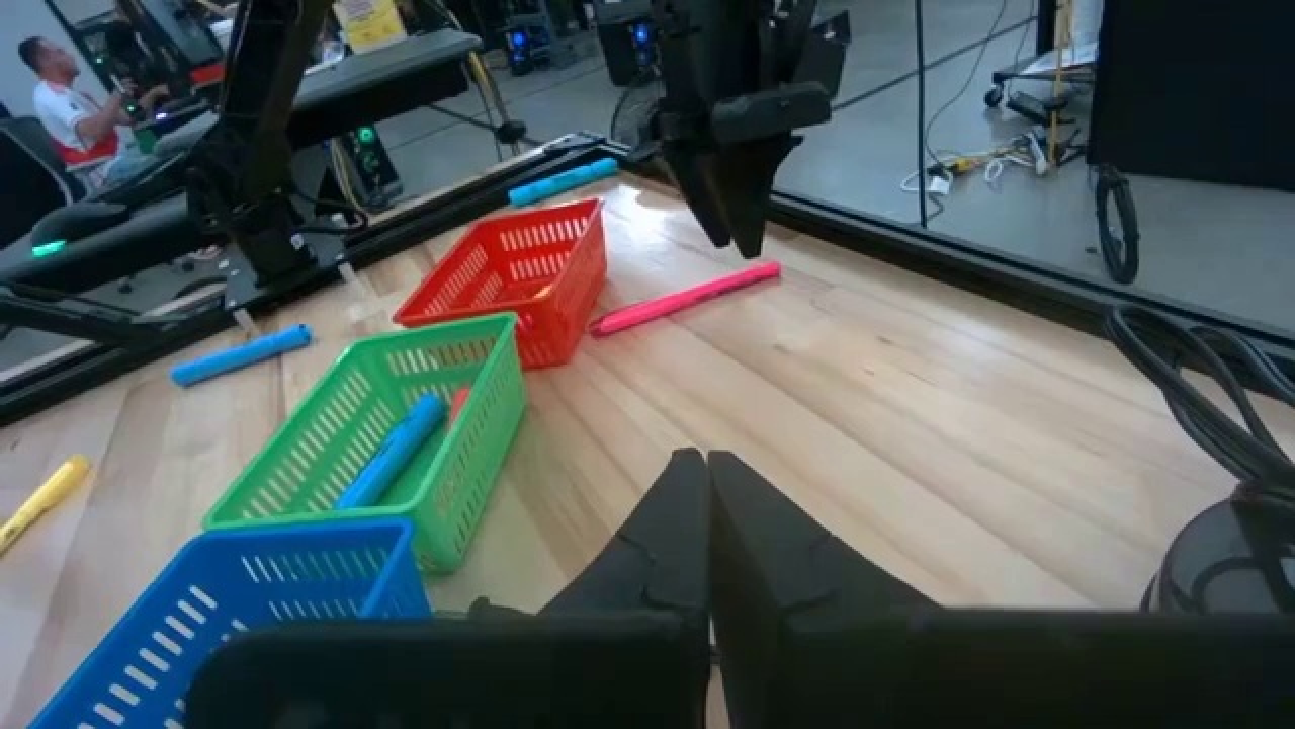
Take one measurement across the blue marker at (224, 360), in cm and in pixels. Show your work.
Physical size ≈ 12.4 cm
Edges: (172, 378), (310, 332)
Apparent size = √((310 − 172)² + (378 − 332)²) = 145 px
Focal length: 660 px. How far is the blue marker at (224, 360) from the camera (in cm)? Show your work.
Depth = focal length × physical size / apparent size = 660 × 12.4 / 145 = 56.4 cm
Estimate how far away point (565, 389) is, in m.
0.404
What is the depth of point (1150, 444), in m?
0.265
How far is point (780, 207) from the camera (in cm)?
52.3
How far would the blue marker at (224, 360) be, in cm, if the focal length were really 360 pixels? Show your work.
Depth = focal length × physical size / apparent size = 360 × 12.4 / 145 = 30.8 cm
